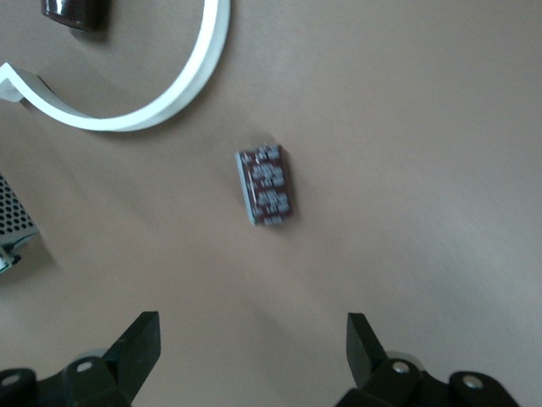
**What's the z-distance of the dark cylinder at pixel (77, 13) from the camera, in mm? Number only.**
204

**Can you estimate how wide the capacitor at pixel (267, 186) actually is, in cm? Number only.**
2.8

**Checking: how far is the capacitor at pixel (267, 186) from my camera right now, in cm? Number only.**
20.6

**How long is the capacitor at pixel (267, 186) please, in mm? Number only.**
49

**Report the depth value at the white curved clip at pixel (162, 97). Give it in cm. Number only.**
20.3

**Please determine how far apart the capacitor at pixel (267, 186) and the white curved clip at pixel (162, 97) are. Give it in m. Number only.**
0.085

